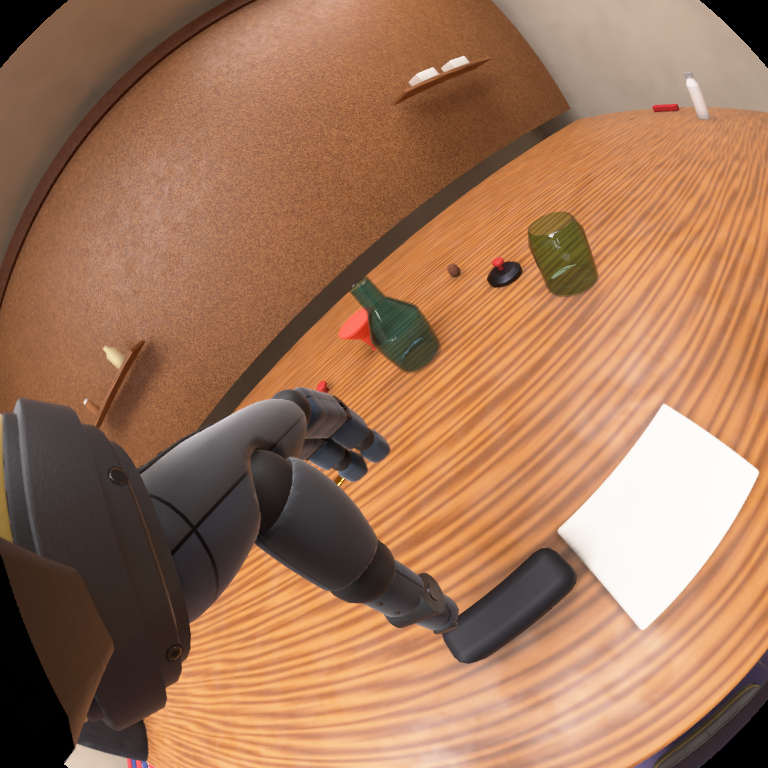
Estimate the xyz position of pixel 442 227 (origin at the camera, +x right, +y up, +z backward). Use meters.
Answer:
(0.224, 0.599, -1.026)

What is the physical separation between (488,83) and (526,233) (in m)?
1.655

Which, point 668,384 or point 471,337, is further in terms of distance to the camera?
point 471,337

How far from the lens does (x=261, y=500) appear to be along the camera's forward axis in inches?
2.41

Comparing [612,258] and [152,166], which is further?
[152,166]

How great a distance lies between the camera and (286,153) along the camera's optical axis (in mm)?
1106

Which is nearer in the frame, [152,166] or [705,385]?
[705,385]

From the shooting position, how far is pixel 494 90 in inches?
45.73

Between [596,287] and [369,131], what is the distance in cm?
145.2

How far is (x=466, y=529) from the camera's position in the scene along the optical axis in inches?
11.99

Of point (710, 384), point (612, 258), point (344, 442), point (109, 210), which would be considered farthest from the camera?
point (109, 210)

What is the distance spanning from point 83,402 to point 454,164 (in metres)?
2.683

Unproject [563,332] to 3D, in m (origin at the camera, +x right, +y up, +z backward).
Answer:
(0.263, 0.076, -0.381)

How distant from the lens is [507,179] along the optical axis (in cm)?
97.6

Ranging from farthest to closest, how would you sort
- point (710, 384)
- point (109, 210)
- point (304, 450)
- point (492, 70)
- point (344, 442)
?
1. point (492, 70)
2. point (109, 210)
3. point (710, 384)
4. point (344, 442)
5. point (304, 450)

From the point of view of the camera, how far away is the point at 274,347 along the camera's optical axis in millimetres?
2262

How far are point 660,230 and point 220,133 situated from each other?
5.647ft

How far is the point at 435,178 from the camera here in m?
1.377

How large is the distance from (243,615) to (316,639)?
0.734 ft

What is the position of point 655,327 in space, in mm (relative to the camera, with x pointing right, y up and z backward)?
(354, 74, -272)

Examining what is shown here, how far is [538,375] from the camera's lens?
37.0 centimetres

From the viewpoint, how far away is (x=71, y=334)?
103.8cm

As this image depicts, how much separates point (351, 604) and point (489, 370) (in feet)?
1.284
